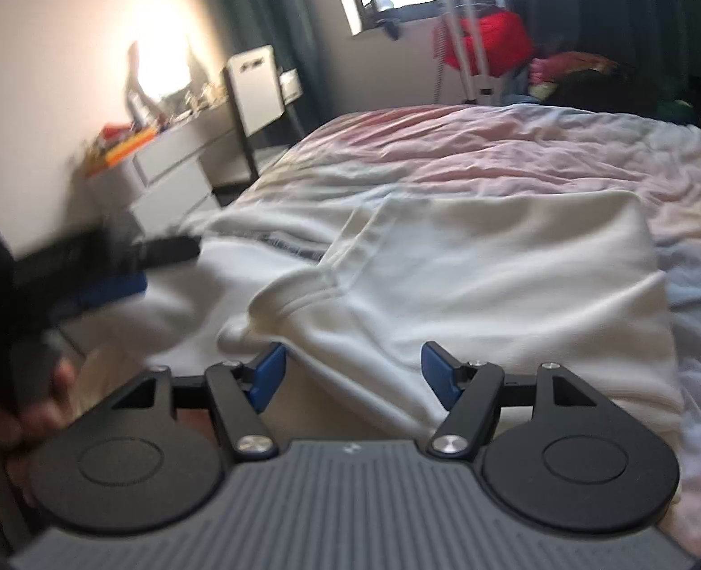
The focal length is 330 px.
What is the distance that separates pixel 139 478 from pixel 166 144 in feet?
4.39

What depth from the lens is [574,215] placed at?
239 millimetres

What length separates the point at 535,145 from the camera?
0.42 m

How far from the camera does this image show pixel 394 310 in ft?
0.78

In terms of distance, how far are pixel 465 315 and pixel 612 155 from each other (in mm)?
401

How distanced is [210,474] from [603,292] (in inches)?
9.35

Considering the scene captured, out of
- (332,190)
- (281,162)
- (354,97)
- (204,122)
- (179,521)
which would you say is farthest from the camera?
(354,97)

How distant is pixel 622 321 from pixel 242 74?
57.99 inches

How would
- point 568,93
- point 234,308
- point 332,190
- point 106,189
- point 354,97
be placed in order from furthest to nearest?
point 354,97
point 106,189
point 568,93
point 332,190
point 234,308

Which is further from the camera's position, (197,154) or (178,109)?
(178,109)

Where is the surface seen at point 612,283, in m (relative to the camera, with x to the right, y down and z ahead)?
(0.182, 0.001, 0.180)

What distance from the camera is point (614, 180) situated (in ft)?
1.05

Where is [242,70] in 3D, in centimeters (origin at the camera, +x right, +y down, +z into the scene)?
(-45.6, -89.2, 114.0)

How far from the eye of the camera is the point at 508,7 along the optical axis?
3.141 ft

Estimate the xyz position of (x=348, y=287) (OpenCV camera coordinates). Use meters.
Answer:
(-0.001, 0.001, 0.250)

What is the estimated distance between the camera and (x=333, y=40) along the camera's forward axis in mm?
1555

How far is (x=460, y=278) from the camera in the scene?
9.55 inches

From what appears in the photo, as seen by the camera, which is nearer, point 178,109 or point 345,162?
point 345,162

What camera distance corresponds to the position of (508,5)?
95.1cm

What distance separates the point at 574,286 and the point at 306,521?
22.4cm

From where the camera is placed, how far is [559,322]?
176mm

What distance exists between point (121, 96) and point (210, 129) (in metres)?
0.55

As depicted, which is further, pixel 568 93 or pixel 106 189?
pixel 106 189
